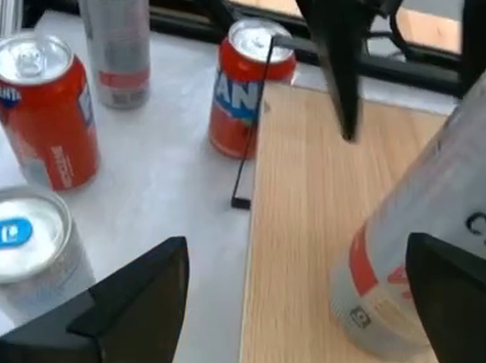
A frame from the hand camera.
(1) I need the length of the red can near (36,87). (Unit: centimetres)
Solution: 12.4 centimeters.
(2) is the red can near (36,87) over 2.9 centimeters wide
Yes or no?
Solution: Yes.
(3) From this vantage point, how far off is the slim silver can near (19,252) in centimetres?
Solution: 19.0 centimeters.
